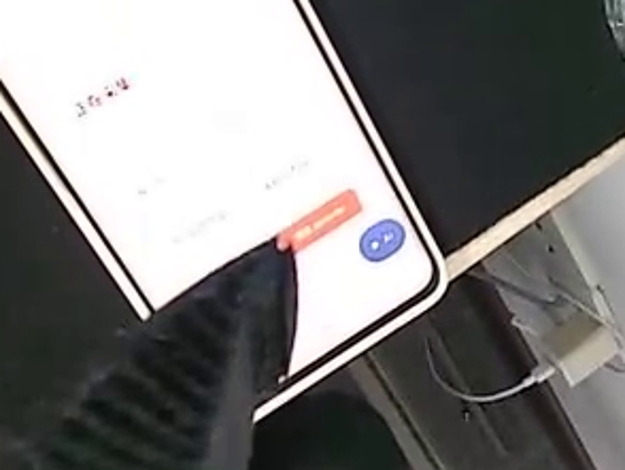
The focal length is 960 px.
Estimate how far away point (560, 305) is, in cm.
85.9
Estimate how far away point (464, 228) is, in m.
0.29
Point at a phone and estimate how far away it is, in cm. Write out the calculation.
Position in the image: (149, 52)
Opposite edges: (29, 156), (309, 2)
Apparent size = sqrt((309 - 29)**2 + (156 - 2)**2) = 320 px
Real size ~ 7.8 cm
Distance = focal length * real size / apparent size = 960 * 7.8 / 320 = 23.4 cm
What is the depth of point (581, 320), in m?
0.82
